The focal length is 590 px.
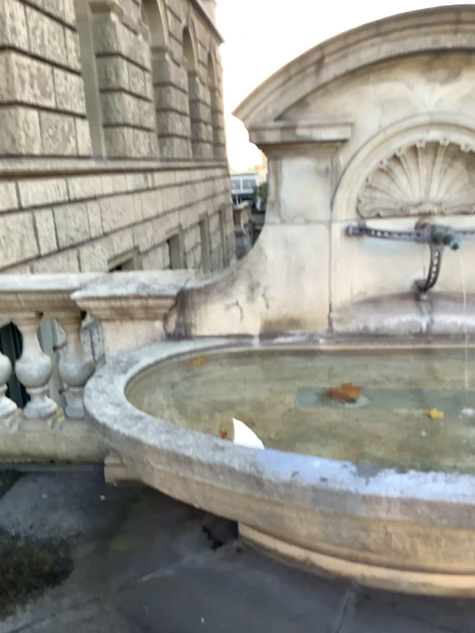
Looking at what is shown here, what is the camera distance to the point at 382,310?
2916 millimetres

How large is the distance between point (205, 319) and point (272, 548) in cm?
113

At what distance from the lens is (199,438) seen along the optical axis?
1893mm

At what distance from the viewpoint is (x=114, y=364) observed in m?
2.67

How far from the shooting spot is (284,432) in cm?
283

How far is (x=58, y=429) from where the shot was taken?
3.43m

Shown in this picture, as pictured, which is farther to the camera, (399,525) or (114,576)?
(114,576)

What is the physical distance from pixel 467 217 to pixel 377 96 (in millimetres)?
711

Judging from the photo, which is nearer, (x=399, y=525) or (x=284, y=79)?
(x=399, y=525)

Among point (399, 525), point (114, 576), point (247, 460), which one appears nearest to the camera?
point (399, 525)

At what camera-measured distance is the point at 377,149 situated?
273 centimetres

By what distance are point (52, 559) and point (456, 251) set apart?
7.69 ft

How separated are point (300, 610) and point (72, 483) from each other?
5.00ft

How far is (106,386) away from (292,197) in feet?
4.02

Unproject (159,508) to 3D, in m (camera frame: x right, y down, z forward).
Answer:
(-0.38, 0.94, 2.89)

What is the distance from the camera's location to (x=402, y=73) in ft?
8.51

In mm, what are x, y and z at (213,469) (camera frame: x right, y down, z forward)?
(-74, 468, 1807)

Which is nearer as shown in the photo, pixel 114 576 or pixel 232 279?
pixel 114 576

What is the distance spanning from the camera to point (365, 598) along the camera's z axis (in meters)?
2.22

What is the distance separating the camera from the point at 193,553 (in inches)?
100

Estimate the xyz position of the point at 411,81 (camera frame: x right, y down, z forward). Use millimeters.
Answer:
(763, -1030, 2605)

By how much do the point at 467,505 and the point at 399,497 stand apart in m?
0.17

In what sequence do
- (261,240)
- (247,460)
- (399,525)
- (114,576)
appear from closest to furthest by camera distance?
(399,525)
(247,460)
(114,576)
(261,240)
